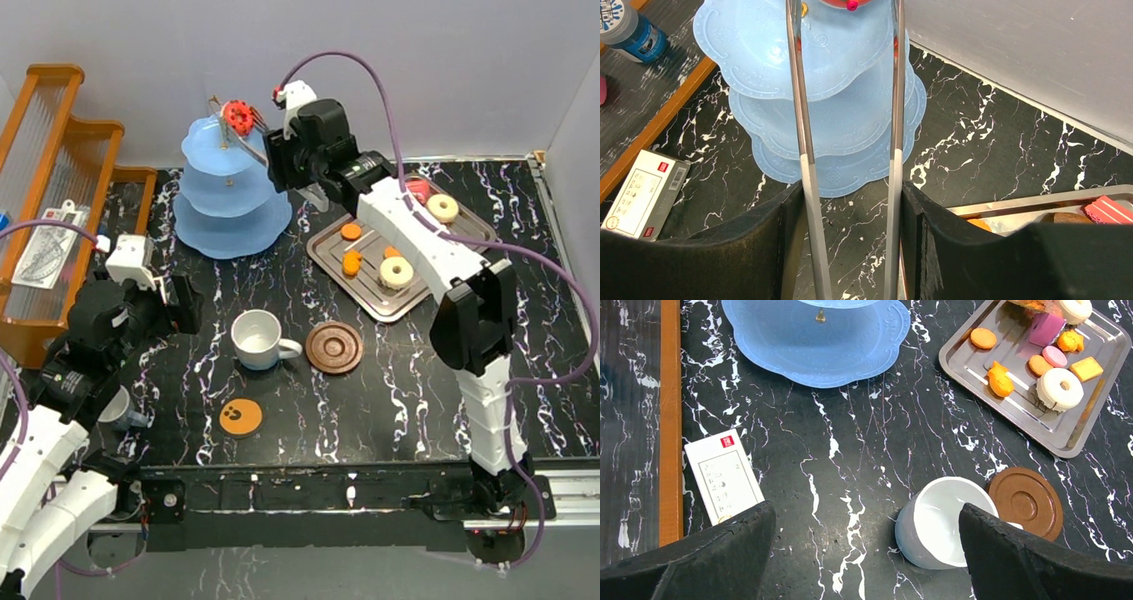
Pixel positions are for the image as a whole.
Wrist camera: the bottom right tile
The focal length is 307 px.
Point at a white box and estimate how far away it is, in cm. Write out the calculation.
Pixel: (725, 477)
Edge pixels: (698, 485), (750, 466)
Apparent size = √((750 - 698)² + (485 - 466)²) = 55 px
True size ≈ 5.5 cm
Depth = focal length × true size / apparent size = 307 × 5.5 / 55 = 30.7 cm
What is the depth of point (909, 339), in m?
0.477
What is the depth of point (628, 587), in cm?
5.7
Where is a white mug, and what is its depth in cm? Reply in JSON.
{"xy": [946, 519], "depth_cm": 33.1}
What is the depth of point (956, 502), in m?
0.319
